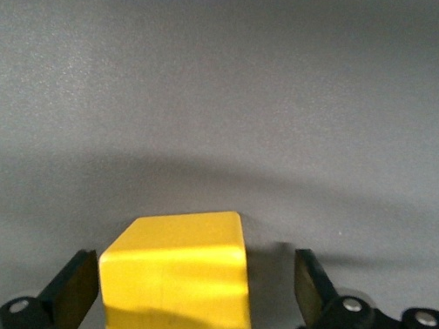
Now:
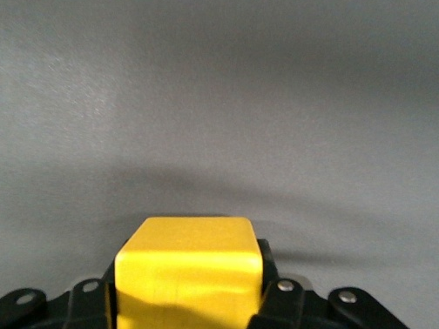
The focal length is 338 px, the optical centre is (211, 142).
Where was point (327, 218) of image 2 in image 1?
[341, 206]
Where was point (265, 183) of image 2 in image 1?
[267, 167]
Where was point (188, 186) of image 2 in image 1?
[177, 174]
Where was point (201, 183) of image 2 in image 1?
[192, 169]
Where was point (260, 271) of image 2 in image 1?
moved
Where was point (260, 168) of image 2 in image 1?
[260, 150]
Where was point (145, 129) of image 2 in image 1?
[125, 108]
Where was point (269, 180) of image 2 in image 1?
[272, 164]
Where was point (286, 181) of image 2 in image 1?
[291, 164]
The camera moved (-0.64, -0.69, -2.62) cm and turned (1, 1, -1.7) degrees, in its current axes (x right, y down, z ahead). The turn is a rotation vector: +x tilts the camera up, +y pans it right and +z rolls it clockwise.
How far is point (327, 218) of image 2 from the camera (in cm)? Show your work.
Match in image 1: (341, 206)
Lens distortion: small
Corrected for the turn = (341, 206) rotated by (-1, -1, 1.7) degrees = (333, 215)
Disparity in x = 333 - 327 = 6 px, too small to triangulate
Depth ≈ 18.0 cm
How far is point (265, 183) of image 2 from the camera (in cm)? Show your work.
Match in image 1: (267, 167)
Lens distortion: small
Corrected for the turn = (267, 167) rotated by (-1, -1, 1.7) degrees = (260, 174)
Disparity in y = 174 - 183 = -9 px, too small to triangulate
Depth ≈ 18.1 cm
